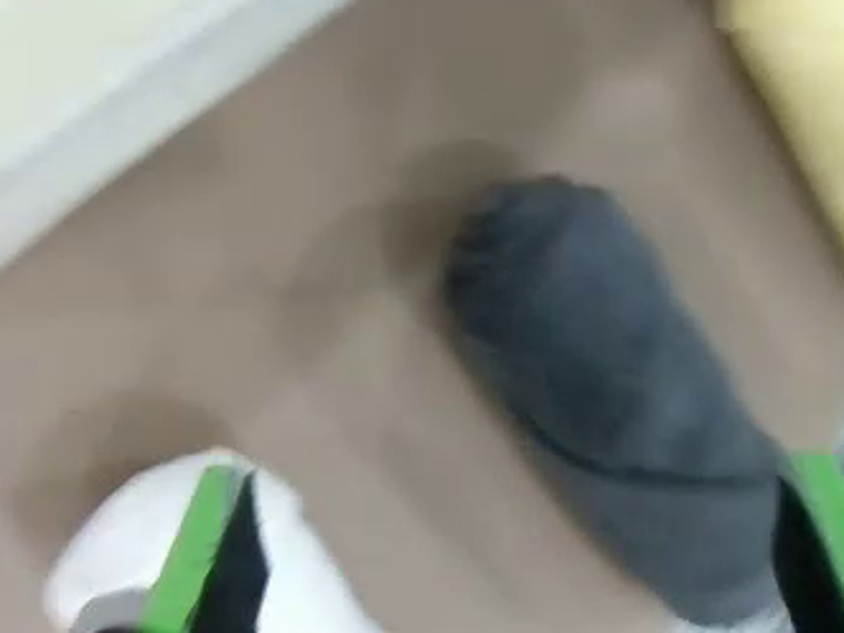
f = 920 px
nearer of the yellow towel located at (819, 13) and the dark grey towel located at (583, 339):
The dark grey towel.
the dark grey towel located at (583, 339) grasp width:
7.6cm.
